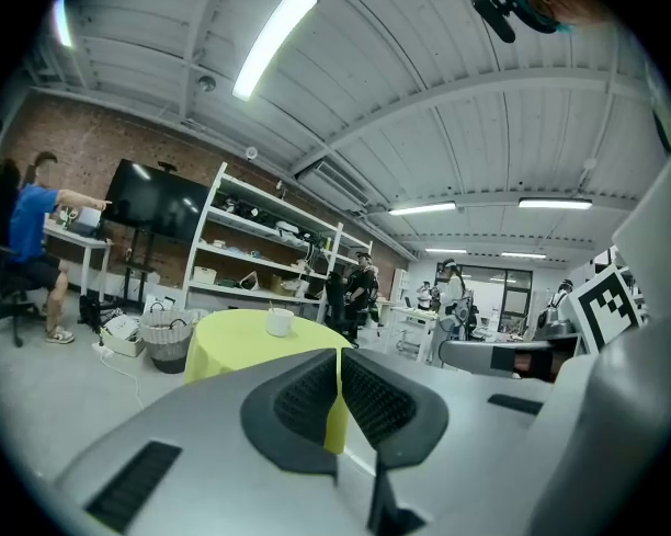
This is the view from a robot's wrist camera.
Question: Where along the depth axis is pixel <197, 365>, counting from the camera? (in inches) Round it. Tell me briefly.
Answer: Seen from the camera, pixel <197, 365> lies at a depth of 15 in.

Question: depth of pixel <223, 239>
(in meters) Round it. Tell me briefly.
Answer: In camera coordinates, pixel <223, 239> has a depth of 2.26 m.

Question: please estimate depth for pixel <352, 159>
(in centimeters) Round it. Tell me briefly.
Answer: Measured from the camera, pixel <352, 159> is 255 cm away.

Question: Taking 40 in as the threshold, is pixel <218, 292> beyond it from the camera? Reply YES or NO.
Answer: YES

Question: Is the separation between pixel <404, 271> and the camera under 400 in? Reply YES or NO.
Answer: YES

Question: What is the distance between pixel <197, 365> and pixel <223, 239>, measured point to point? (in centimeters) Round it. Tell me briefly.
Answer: The distance separating pixel <197, 365> and pixel <223, 239> is roughly 241 cm.

